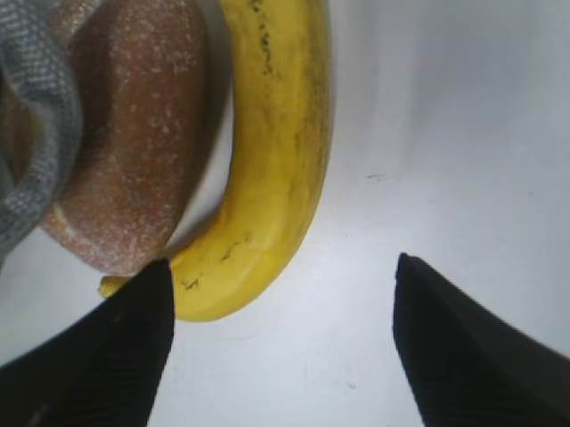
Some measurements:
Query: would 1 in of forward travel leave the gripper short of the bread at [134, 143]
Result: Yes.
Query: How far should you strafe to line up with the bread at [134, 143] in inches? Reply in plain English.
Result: I'd say 2.2 in left.
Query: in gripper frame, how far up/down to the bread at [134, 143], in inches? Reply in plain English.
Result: It's 0.9 in up in the gripper's frame.
